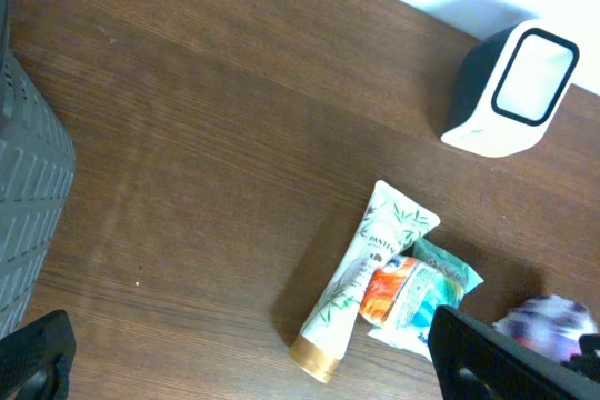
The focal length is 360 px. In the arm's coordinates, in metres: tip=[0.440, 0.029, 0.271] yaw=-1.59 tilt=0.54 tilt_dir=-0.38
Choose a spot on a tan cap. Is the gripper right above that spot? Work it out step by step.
Tan cap: pixel (313, 360)
Where the gripper would land: (197, 245)
Gap right in the image: about 0.113 m
Gap up in the image: about -0.111 m
Image right, in the arm's axes = (cos(yaw), sin(yaw)) = (cos(-1.59), sin(-1.59)) = (-0.019, -1.000)
Image up, in the arm's axes = (-sin(yaw), cos(yaw)) = (1.000, -0.019)
Move = gap right * image right + gap up * image up = 0.113 * (-0.019, -1.000) + (-0.111) * (1.000, -0.019) = (-0.113, -0.111) m
Goal = tip + move = (0.440, 0.029) + (-0.113, -0.111) = (0.327, -0.082) m
Length of the move = sqrt((-0.113)^2 + (-0.111)^2) = 0.158 m
Lined up (within 0.02 m)? 0.158 >= 0.02, so no
